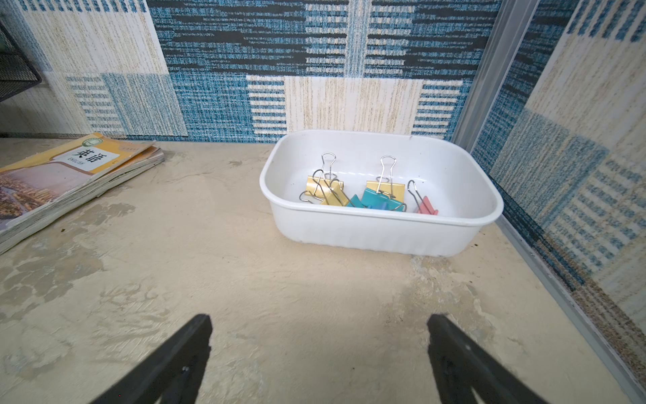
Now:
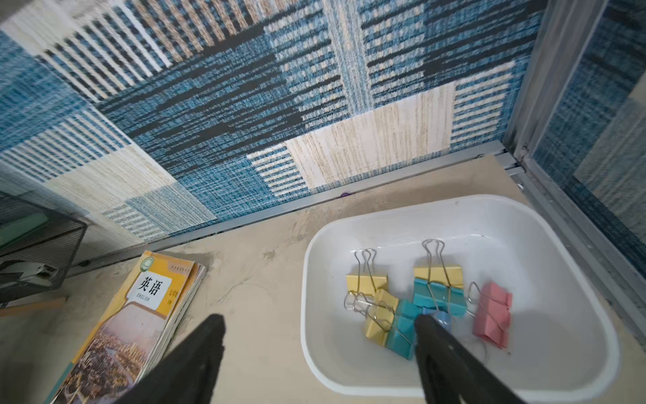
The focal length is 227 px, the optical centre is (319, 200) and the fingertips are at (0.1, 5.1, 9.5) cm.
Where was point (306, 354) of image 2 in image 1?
[262, 184]
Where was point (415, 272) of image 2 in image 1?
[367, 185]
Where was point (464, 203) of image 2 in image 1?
[416, 140]
